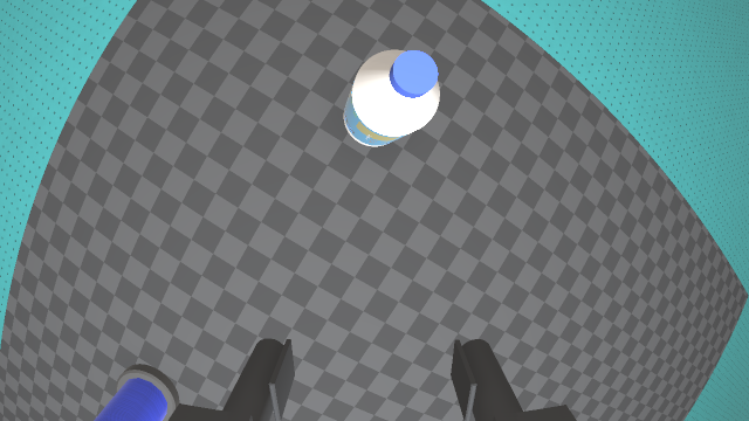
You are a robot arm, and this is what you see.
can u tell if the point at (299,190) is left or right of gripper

Left, I think.

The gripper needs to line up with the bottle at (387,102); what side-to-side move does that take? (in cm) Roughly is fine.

1 centimetre to the right, approximately.

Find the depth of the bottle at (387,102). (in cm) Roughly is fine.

About 26 centimetres from the camera.

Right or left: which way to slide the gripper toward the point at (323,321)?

The point at (323,321)? left.

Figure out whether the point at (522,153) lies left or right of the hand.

Easy: right.

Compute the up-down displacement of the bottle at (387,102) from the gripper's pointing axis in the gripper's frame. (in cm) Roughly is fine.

Go 11 centimetres up.

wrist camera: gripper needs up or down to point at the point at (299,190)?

Up, in the camera frame.

